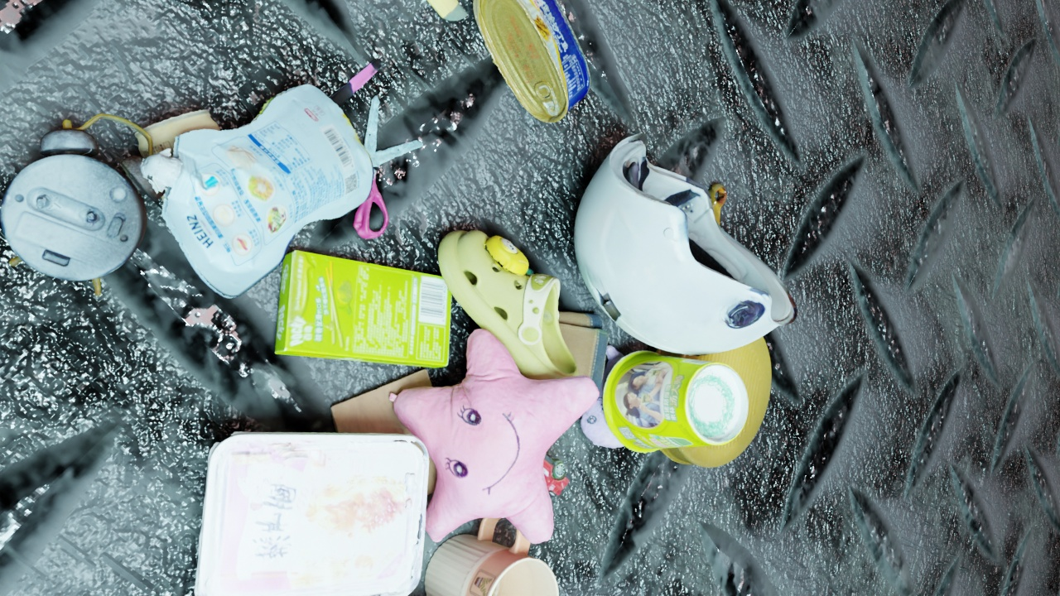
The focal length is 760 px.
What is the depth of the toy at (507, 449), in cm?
67.3
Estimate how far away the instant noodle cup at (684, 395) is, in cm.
78.3
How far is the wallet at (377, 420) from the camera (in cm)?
69.4
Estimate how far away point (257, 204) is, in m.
0.547
